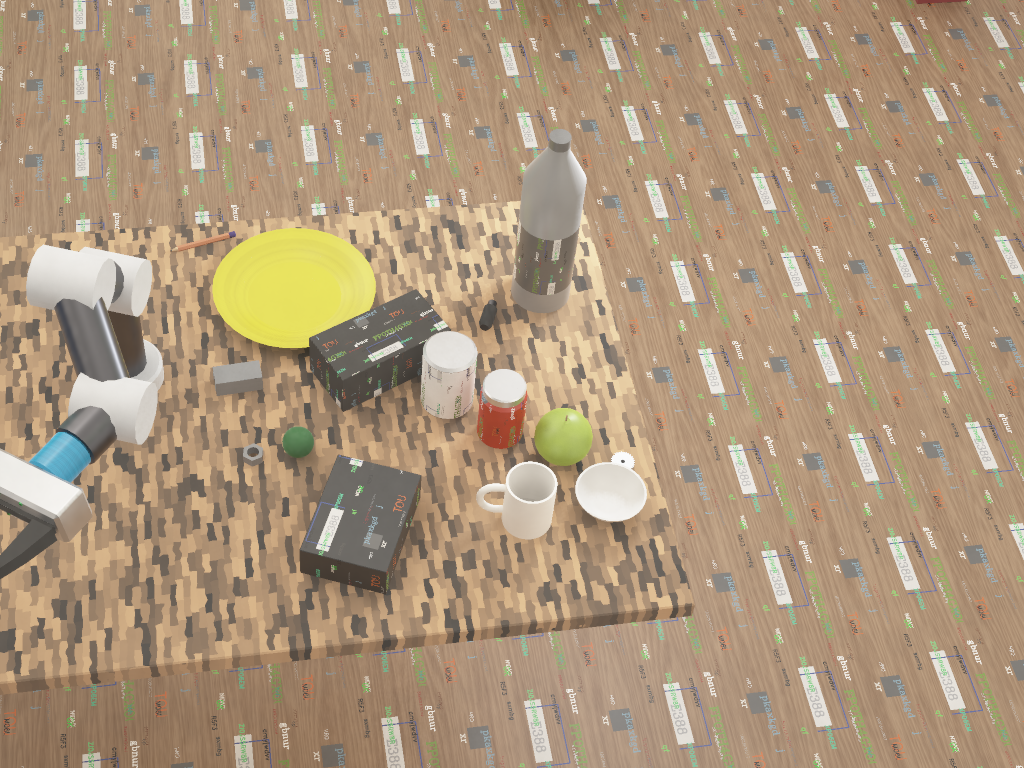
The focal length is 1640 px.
| Euclidean the ball at (298, 442)–the bottle at (548, 227) (feet) | 1.5 |
| distance between the mug at (524, 500) and the box at (374, 349) (feet) | 1.1 |
| Euclidean distance the point at (377, 384) to the point at (354, 660) (feet) | 2.4 |
| closer: the bottle at (548, 227) or the point at (983, 34) | bottle at (548, 227) |
